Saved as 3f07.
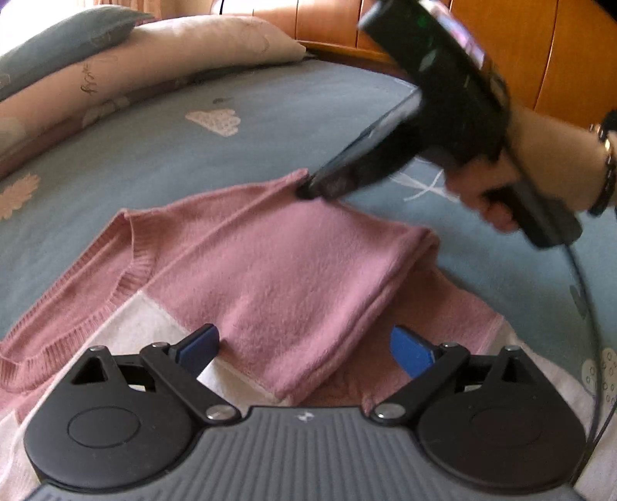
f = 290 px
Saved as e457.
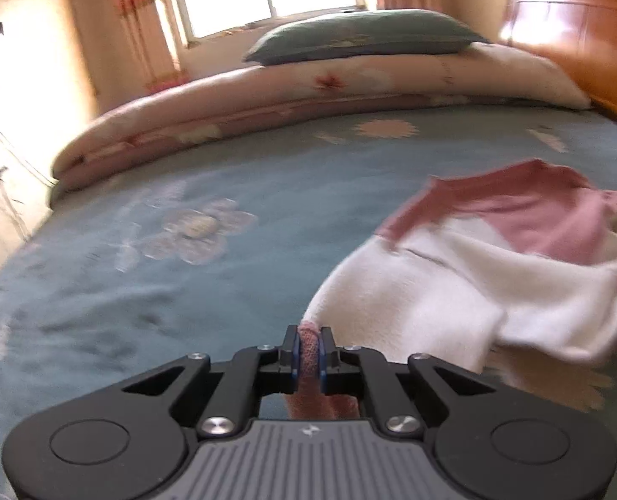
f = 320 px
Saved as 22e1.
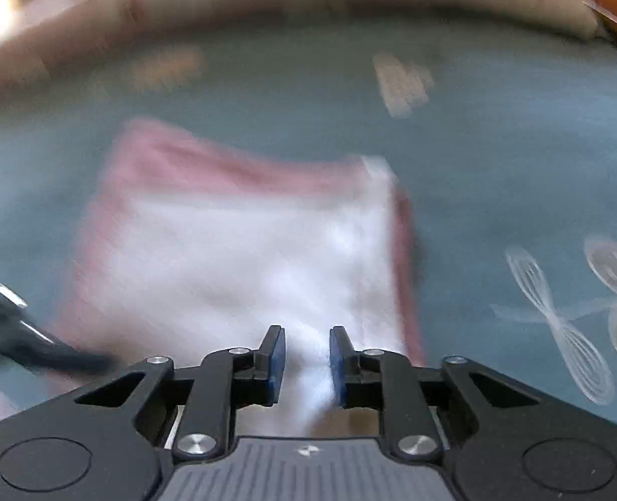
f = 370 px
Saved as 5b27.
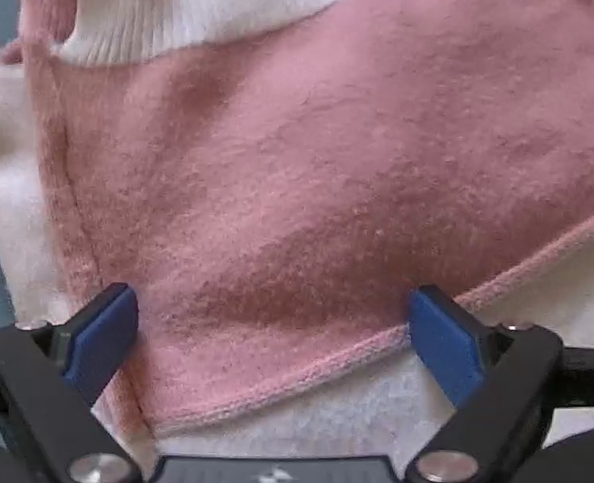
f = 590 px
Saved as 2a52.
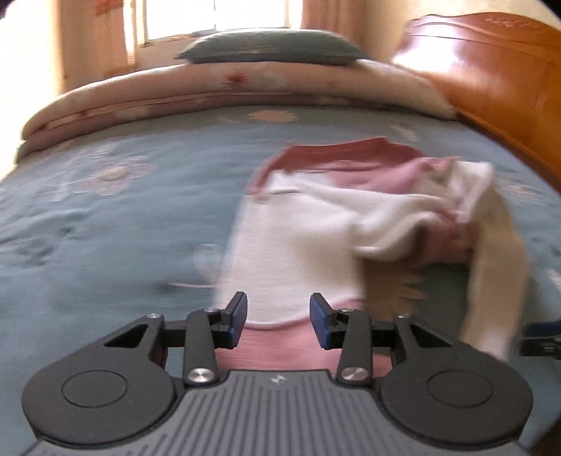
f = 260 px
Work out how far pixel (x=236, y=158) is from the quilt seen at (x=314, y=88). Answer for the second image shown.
28.8 cm.
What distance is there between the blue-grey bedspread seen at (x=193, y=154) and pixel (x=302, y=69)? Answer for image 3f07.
51.4 cm.
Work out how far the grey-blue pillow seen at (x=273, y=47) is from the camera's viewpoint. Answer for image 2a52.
75.8 cm.
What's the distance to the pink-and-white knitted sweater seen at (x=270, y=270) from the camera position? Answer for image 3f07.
19.4 cm.
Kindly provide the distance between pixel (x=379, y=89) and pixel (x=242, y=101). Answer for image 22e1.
16.5 cm.
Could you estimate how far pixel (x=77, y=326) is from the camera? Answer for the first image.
15.6 cm.
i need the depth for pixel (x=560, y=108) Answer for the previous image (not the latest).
18.4 cm.
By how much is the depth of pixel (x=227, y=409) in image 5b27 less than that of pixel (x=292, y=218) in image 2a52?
14.3 cm.
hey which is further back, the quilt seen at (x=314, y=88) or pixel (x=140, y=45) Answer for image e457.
Pixel (x=140, y=45).
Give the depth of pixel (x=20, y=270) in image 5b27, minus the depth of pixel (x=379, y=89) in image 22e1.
-23.6 cm.
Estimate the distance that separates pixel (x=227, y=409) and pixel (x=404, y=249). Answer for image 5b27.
6.7 cm.
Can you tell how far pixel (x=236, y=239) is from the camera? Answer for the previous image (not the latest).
17.1 cm.
